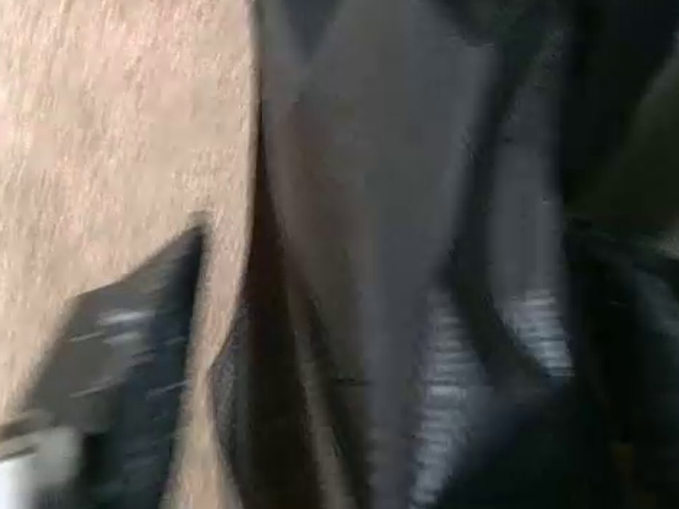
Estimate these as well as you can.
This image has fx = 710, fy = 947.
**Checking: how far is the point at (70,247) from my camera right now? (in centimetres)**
Depth: 36.4 centimetres.

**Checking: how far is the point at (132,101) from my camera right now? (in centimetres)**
Depth: 38.7 centimetres.

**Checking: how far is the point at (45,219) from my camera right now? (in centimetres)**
Depth: 36.8 centimetres.

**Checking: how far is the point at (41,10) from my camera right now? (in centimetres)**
Depth: 39.7 centimetres.

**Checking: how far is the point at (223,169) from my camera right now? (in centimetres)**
Depth: 38.1 centimetres.

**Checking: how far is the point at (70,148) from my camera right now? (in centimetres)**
Depth: 37.8 centimetres.

